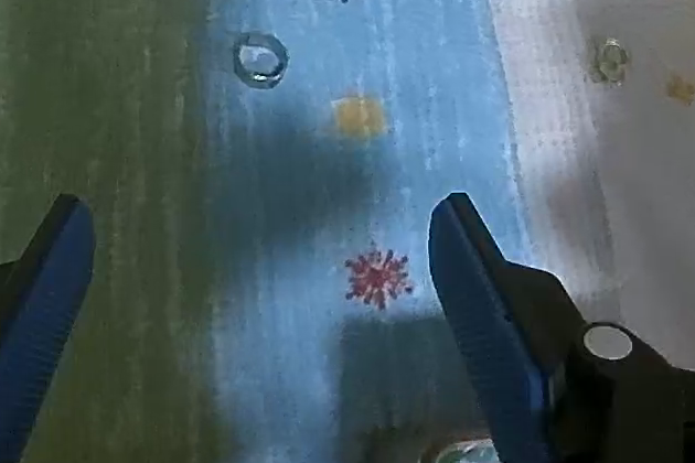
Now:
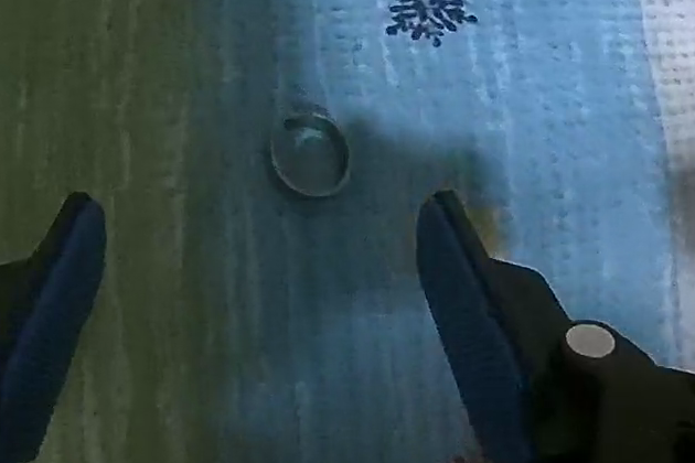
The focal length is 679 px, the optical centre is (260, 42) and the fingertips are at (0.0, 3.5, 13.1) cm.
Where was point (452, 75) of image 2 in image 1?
[355, 17]
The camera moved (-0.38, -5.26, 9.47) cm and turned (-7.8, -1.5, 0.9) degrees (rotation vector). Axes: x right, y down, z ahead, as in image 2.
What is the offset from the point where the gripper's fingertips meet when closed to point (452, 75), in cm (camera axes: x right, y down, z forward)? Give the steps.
Match in image 1: (355, 17)
Lens distortion: small
Without the rotation = (355, 17) rotated by (7.8, 1.5, -0.9) degrees = (374, -79)
Parallax in y = -79 − 75 = -154 px
Pixels from centre = -79 − 42 = -121 px
Depth = (focal length × move down − pixels from centre × move ahead) / parallax = (679 × (-5.26) − (-121) × 9.47) / (-154) = (-3571.54 − (-1145.87)) / (-154) = -2425.67 / (-154) = 15.8 cm
Right of the camera ≈ 4.6 cm
Down from the camera ≈ 0.8 cm
Offset = (right, down, depth) − fingertips = (4.6, 0.8, 15.8) − (0.0, 3.5, 13.1) = (4.6, -2.7, 2.7) cm
Is that point where the fingertips would close? no
